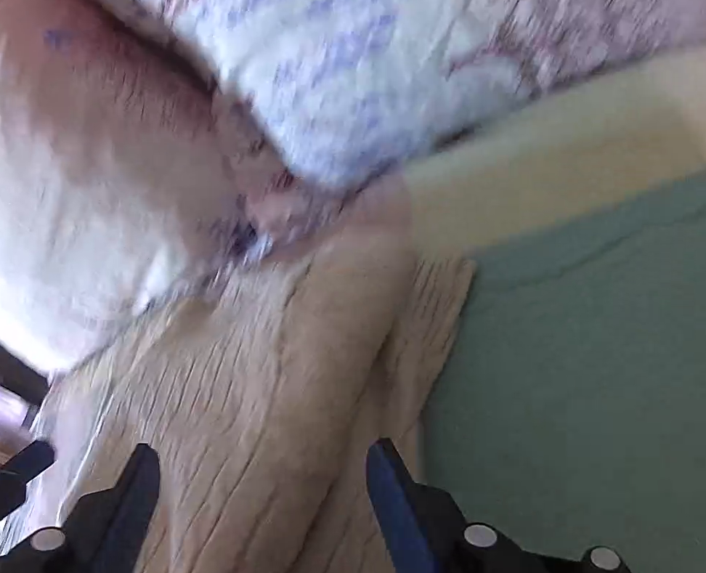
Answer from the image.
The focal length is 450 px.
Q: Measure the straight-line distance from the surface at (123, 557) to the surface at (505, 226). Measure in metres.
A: ~0.198 m
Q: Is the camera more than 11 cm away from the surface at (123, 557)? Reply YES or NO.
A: NO
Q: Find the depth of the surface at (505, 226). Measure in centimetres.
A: It's about 20.5 cm away.
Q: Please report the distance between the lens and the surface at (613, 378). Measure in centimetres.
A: Approximately 13.8 cm.
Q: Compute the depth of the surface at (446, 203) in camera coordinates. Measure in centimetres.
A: 23.9 cm or so.
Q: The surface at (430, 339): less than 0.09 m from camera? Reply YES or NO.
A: NO
